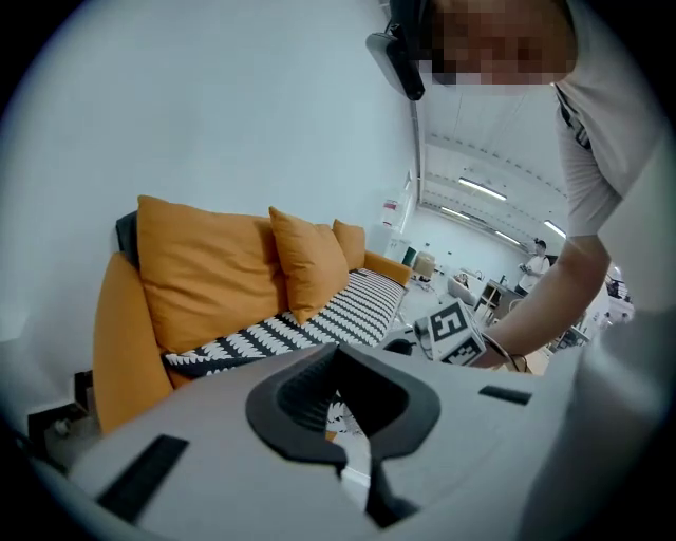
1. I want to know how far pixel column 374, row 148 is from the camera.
1383 mm
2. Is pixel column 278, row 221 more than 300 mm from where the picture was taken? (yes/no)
Yes
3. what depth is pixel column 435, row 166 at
3680 mm
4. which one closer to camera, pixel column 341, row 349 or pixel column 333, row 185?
Pixel column 341, row 349
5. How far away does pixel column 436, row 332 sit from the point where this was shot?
200 mm
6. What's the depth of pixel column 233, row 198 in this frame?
543 mm
